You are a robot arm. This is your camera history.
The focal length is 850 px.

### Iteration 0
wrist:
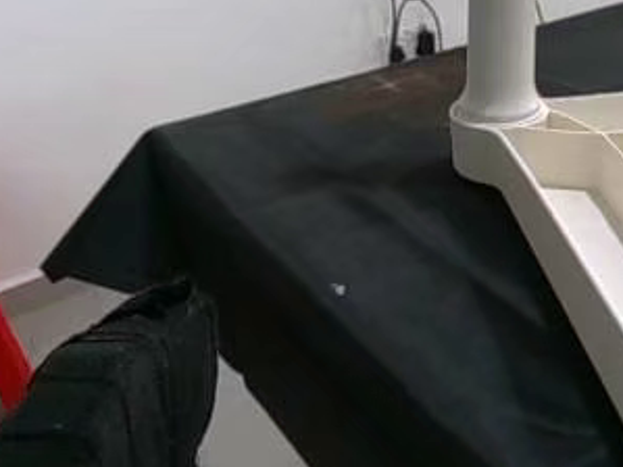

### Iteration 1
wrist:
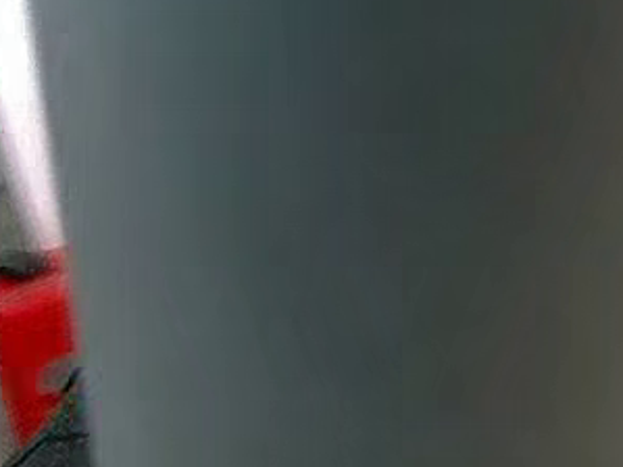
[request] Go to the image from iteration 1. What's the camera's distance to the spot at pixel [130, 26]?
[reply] 4.7 cm
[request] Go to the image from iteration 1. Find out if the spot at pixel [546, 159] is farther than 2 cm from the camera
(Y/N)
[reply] Y

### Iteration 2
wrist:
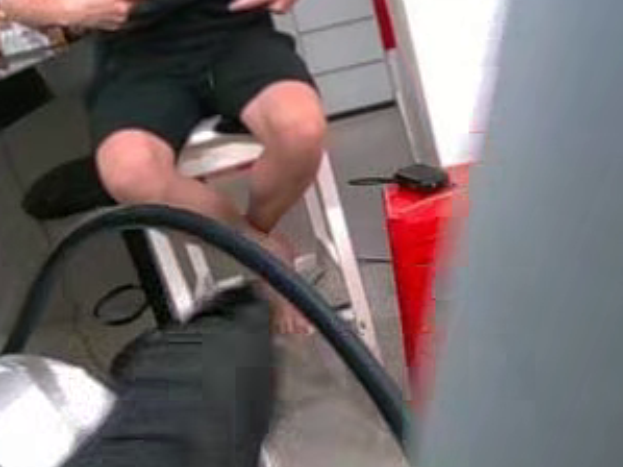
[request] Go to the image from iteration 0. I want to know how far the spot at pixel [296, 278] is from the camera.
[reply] 40.0 cm
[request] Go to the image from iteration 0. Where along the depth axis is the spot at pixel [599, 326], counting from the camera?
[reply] 30.5 cm
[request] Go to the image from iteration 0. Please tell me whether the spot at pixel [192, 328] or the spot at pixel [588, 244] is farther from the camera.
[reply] the spot at pixel [588, 244]
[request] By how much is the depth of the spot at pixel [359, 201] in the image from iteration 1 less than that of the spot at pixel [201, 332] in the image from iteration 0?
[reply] 5.9 cm
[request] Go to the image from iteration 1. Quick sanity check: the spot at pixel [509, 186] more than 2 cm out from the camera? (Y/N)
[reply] Y
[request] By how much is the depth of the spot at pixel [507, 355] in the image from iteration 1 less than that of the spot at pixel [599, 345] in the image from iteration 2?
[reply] 2.5 cm
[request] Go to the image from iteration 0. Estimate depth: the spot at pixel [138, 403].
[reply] 8.3 cm
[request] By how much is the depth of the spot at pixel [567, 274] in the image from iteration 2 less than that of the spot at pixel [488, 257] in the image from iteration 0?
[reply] 32.6 cm
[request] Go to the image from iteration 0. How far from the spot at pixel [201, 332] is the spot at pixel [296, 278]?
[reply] 29.7 cm
